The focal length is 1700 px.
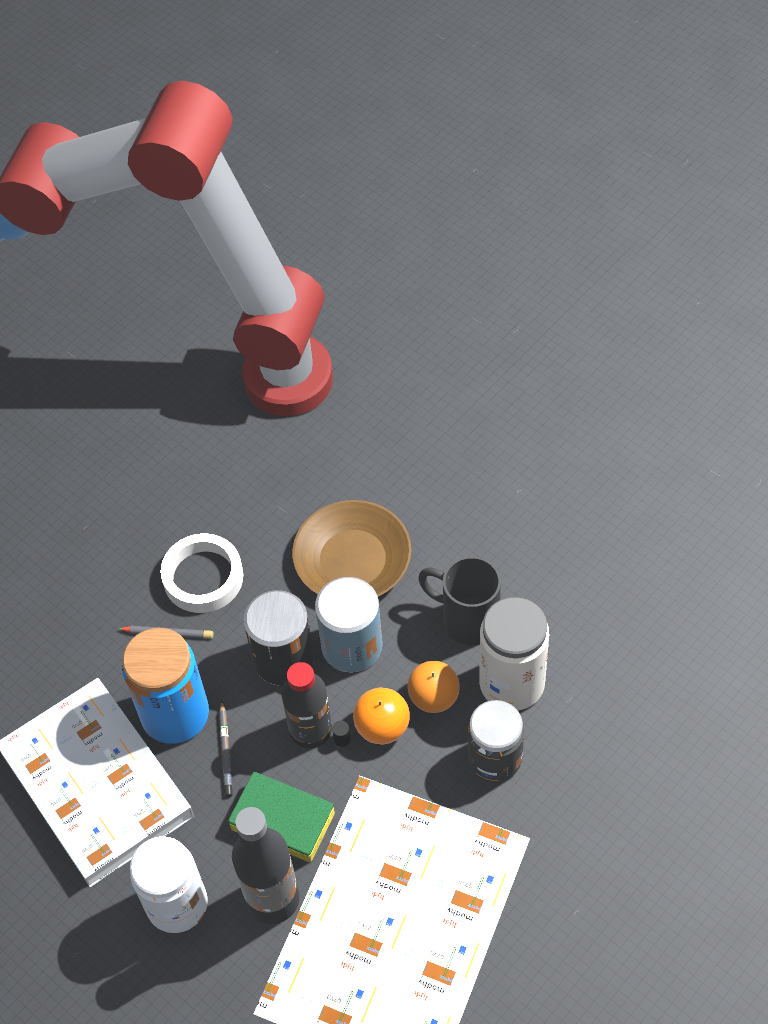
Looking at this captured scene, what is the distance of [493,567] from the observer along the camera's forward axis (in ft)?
6.581

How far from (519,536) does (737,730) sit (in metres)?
0.364

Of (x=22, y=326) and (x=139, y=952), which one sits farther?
(x=22, y=326)

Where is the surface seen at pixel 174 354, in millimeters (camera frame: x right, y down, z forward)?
(-285, -214, 2316)

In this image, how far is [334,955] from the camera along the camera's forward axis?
1.868 meters

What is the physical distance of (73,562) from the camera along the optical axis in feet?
7.049

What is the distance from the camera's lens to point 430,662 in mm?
1999

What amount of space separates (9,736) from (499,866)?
0.590 metres

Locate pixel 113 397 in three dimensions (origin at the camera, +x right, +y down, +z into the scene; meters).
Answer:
(-0.363, -0.154, 2.282)

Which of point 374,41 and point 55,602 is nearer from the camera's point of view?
point 55,602

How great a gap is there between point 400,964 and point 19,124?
4.602 feet

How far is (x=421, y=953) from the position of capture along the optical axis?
1.865 meters

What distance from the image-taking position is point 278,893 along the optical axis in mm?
1817

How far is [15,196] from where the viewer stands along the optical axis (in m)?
2.010

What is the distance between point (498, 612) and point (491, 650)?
44 mm

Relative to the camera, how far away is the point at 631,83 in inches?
100.36

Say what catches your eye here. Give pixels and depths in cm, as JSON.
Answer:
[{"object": "jar", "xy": [495, 740], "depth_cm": 189.2}, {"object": "sponge", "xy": [287, 813], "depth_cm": 192.9}]

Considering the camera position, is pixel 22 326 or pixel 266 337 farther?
pixel 22 326
